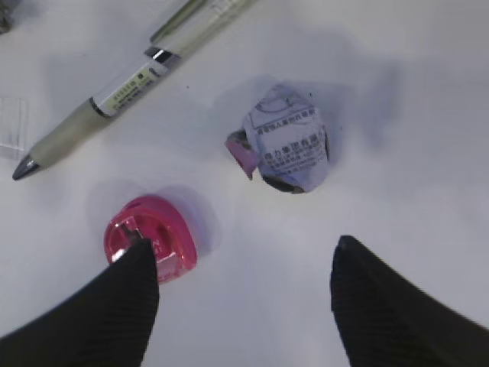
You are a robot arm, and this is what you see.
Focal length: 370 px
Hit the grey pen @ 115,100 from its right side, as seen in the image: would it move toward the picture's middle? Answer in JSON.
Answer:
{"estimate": "no"}
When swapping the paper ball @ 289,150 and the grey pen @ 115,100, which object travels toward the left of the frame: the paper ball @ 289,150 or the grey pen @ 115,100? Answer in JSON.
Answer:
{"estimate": "the paper ball"}
